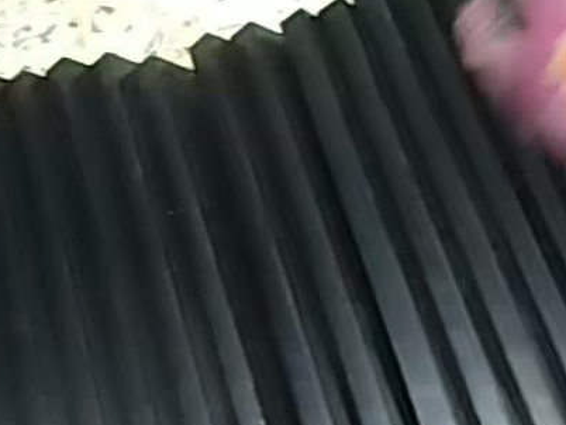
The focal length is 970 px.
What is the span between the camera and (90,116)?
1.461ft

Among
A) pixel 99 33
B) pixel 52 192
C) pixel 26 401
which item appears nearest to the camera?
pixel 26 401

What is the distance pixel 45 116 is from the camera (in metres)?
0.445

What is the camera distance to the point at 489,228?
0.416 metres

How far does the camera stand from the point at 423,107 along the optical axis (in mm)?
444

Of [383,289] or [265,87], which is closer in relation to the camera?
[383,289]

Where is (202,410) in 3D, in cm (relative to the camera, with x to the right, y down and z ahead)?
(-3.2, 7.6, 38.4)

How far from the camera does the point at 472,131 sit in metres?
0.440

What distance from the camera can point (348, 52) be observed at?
458mm

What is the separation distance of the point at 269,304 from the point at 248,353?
0.074 ft

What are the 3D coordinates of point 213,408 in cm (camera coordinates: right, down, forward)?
(-2.7, 7.6, 38.5)

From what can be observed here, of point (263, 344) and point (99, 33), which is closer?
point (263, 344)

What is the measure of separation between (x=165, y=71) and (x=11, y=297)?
5.03 inches

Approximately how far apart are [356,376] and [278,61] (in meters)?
0.155

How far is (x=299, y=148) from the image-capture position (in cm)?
43.8

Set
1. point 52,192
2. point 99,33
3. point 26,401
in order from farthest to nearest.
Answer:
point 99,33 → point 52,192 → point 26,401

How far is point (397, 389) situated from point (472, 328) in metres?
0.039

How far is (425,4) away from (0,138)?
0.212m

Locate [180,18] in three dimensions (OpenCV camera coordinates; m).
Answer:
(-0.056, -0.106, 0.520)

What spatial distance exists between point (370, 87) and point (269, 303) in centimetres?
11.6

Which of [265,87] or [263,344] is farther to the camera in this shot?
[265,87]

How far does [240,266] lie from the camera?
16.17 inches

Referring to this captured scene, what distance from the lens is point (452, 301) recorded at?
0.403 m
